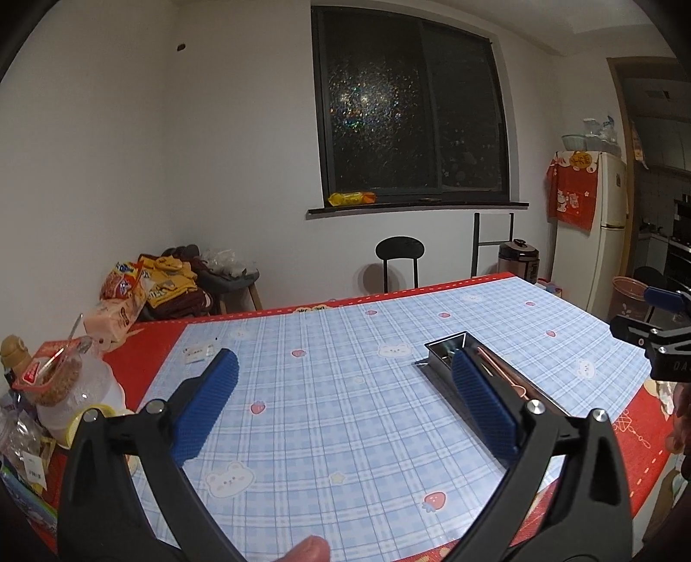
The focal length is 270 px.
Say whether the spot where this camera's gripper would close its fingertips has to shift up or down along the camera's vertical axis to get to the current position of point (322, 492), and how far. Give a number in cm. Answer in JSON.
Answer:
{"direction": "down", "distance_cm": 21.2}

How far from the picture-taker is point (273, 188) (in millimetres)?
1285

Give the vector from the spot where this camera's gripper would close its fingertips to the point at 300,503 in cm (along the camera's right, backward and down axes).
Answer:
(-5.0, -8.6, 22.0)

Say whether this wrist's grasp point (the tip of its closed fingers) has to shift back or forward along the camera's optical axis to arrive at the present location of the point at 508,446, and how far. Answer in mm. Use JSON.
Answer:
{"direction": "back", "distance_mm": 76}

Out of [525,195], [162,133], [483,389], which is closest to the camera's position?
[483,389]

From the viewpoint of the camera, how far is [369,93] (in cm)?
130.7

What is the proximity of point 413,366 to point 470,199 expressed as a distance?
4.994 feet

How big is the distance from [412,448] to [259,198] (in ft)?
4.246

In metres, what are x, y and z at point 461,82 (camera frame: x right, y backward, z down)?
(0.811, -1.361, -1.369)

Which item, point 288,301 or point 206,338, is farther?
point 288,301

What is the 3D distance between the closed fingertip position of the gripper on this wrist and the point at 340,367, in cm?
35.8

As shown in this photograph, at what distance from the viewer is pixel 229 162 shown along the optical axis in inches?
47.01

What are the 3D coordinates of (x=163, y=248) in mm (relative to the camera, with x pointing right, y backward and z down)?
(-899, -1089, -145)

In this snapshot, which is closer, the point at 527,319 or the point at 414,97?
the point at 527,319

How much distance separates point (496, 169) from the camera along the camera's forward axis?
1.639 m

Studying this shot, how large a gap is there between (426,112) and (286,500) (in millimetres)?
1863

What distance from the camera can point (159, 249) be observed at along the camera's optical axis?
104.0 centimetres

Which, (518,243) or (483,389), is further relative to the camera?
(518,243)

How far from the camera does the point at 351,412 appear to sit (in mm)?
359

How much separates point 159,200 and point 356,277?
45.57 inches

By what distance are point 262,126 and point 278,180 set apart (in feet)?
1.014

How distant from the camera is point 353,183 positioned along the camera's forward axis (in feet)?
4.769

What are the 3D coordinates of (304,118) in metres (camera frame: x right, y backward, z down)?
(-0.216, -1.209, -0.837)

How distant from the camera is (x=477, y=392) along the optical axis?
8.0 cm

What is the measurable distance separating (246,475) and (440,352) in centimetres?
37.7

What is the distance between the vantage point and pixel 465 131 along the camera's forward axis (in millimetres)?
1498

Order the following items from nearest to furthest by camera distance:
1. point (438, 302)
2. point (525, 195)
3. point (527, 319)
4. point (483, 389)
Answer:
1. point (483, 389)
2. point (527, 319)
3. point (438, 302)
4. point (525, 195)
